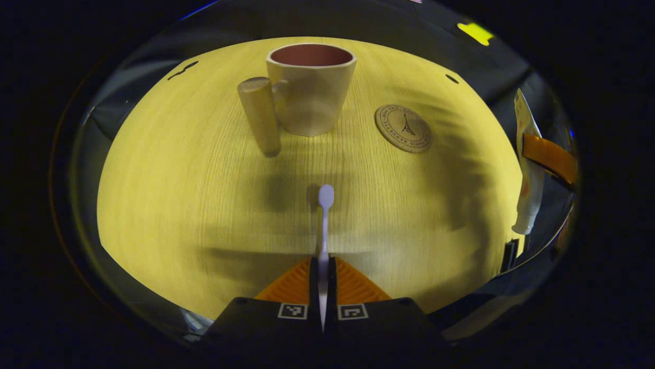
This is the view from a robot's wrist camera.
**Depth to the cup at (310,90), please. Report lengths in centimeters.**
11.3 centimetres

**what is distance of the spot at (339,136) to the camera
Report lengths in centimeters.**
19.2 centimetres

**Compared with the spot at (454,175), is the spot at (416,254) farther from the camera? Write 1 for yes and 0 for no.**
0

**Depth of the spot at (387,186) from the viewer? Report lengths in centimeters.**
18.0 centimetres

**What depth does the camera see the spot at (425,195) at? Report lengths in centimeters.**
18.3 centimetres

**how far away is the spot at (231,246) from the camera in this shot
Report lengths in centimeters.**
14.1 centimetres

